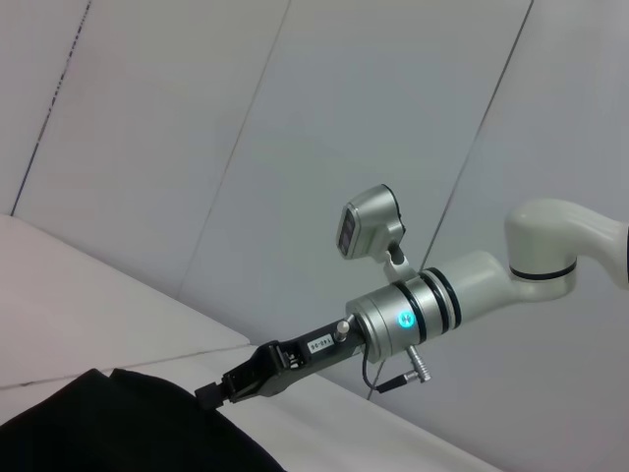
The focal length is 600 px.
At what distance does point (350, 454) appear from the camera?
0.660m

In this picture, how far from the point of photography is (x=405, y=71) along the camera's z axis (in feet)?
3.031

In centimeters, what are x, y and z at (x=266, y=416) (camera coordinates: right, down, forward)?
(-4.6, 19.9, 67.5)

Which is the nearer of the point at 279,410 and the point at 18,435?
the point at 18,435

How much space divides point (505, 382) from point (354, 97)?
18.92 inches

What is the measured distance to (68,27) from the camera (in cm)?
107.0

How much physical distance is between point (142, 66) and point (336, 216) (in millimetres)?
444

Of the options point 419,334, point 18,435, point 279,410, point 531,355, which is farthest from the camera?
point 531,355

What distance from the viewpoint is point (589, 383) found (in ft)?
2.676

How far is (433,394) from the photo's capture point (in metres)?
0.872

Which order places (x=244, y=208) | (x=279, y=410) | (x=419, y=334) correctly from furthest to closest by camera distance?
(x=244, y=208) → (x=279, y=410) → (x=419, y=334)

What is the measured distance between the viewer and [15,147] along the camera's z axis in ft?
3.516

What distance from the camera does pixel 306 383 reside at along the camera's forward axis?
33.76 inches

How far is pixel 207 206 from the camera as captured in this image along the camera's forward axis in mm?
1012

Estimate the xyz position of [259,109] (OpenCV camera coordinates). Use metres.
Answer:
(-0.079, -0.215, 0.992)

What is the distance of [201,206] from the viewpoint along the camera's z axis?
1016 mm

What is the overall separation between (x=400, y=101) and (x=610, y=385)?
49.8 cm

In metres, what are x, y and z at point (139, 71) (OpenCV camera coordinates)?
(-0.296, -0.295, 1.057)

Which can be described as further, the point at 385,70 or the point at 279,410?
the point at 385,70

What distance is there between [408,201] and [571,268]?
361 mm

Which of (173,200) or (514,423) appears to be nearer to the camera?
(514,423)

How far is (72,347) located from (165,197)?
1.411 feet

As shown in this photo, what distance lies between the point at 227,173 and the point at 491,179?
42.3 centimetres
